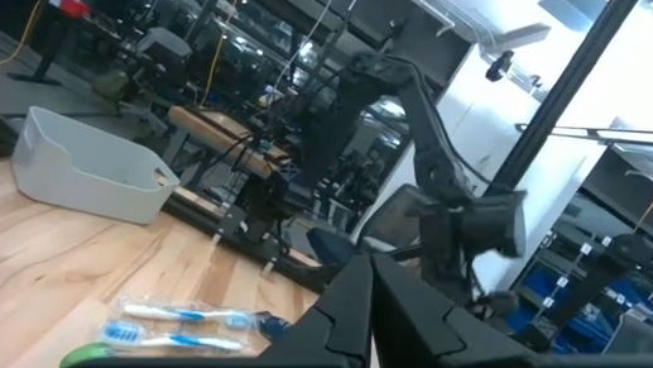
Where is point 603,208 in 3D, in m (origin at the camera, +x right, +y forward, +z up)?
(3.226, 4.652, -0.279)

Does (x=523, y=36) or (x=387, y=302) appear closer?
(x=387, y=302)

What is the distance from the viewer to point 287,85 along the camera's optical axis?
4372 millimetres

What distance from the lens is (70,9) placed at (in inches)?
151.76

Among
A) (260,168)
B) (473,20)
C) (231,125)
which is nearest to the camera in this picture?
(260,168)

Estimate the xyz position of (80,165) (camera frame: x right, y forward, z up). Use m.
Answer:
(-0.389, 0.652, 0.030)

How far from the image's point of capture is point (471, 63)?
4.481 meters

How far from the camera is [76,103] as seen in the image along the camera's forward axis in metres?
4.212

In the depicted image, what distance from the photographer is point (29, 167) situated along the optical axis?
1.692ft

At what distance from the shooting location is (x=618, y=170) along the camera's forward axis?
4.588 metres

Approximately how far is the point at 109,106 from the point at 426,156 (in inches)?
190.70

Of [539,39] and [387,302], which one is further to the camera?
[539,39]

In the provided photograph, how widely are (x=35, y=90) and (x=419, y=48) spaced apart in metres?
3.853

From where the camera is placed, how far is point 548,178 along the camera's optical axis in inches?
156.85

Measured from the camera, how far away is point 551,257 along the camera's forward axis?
464.2 cm

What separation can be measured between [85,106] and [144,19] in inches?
42.43

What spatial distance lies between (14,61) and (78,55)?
57.4cm

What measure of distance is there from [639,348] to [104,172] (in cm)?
141.8

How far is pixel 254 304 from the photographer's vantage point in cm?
59.8

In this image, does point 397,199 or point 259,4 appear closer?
point 397,199

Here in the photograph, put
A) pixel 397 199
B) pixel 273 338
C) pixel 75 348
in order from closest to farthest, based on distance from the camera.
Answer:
pixel 75 348 < pixel 273 338 < pixel 397 199

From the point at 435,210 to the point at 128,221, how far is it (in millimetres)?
442

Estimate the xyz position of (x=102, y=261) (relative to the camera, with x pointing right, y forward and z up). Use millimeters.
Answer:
(-262, 481, -91)
